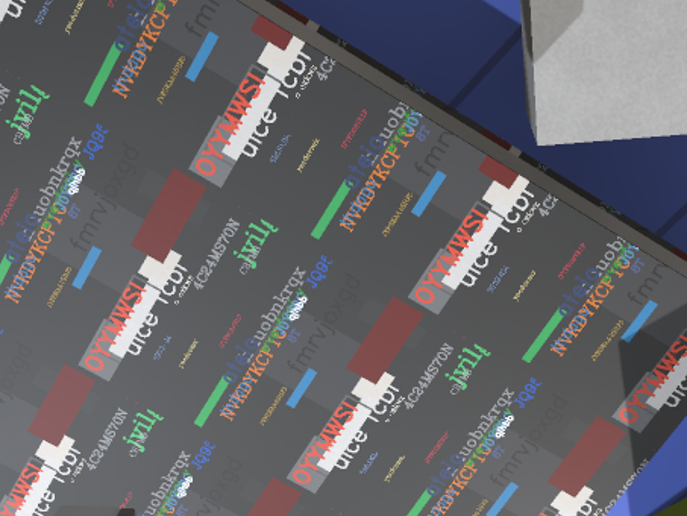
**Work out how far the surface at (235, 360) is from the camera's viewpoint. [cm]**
22.9

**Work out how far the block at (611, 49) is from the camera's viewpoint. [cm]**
19.2

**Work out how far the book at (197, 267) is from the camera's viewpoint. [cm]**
22.2

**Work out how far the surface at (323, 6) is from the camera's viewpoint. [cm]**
22.6

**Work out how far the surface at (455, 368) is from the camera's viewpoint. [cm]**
22.5

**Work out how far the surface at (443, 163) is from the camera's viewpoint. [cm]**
20.9

